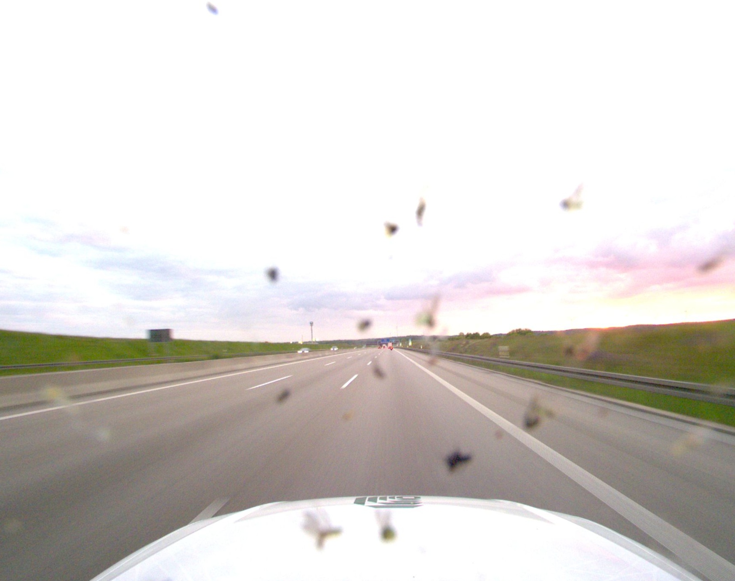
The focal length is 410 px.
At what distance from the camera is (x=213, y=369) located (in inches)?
924

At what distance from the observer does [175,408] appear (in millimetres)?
10303

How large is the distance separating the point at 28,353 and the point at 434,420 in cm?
4517

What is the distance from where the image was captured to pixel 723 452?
5089 mm

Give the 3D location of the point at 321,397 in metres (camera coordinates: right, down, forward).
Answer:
(-1.37, 3.18, 12.09)

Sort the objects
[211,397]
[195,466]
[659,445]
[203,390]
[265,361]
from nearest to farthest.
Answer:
[195,466]
[659,445]
[211,397]
[203,390]
[265,361]

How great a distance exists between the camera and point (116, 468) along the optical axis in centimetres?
511

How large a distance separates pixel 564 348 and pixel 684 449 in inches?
621

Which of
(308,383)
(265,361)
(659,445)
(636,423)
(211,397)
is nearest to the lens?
(659,445)

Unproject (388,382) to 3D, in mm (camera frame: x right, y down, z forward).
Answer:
(866, 3703, 16256)

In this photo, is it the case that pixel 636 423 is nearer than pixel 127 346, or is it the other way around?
pixel 636 423

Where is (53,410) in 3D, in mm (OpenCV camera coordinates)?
(-7973, 3044, 10372)

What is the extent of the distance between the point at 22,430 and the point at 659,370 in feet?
53.1

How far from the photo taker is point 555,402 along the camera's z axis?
988 centimetres

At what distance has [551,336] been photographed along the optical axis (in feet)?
80.1

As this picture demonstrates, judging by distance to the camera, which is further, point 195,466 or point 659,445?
point 659,445

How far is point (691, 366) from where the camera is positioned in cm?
1089

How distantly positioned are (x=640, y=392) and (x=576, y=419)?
3687 millimetres

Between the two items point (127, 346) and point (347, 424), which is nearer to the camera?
point (347, 424)

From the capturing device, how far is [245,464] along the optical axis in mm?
5101

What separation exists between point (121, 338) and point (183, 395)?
51.7 metres

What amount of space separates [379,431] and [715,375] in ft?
29.5

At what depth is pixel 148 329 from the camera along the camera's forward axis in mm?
57611
